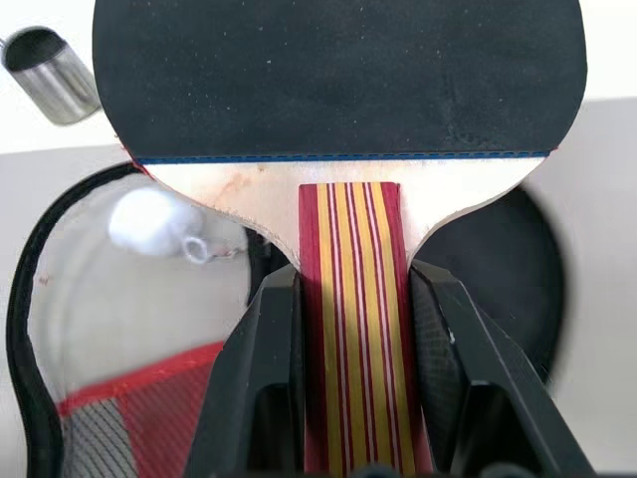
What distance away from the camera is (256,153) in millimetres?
104

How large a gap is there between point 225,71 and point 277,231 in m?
0.047

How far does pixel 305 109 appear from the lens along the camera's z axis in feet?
0.346

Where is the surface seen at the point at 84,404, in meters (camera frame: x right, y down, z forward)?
(-0.138, 0.100, 0.234)

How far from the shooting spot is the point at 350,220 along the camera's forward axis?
92mm

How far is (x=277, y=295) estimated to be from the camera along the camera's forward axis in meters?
0.076

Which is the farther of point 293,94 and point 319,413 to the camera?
point 293,94

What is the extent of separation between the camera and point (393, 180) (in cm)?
10.2

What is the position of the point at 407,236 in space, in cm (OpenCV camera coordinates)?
(2.3, -0.1, 9.8)

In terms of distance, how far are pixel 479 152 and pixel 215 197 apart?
0.070 metres

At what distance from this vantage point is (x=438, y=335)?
0.069m

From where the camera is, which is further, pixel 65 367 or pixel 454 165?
pixel 65 367

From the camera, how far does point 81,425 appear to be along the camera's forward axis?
0.744ft

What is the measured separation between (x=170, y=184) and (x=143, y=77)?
1.21 inches

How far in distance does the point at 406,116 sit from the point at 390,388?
0.069 meters

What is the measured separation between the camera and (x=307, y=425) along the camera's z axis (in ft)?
0.255

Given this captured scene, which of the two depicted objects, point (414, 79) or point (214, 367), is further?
point (414, 79)

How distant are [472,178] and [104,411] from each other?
0.787 feet

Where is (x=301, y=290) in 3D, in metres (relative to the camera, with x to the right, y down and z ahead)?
(-0.003, 0.012, 0.088)

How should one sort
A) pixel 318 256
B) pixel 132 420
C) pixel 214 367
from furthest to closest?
pixel 132 420
pixel 318 256
pixel 214 367

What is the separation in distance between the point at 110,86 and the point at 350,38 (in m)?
0.067

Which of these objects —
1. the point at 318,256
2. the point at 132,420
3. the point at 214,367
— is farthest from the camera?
the point at 132,420

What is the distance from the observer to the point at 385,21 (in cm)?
10.9
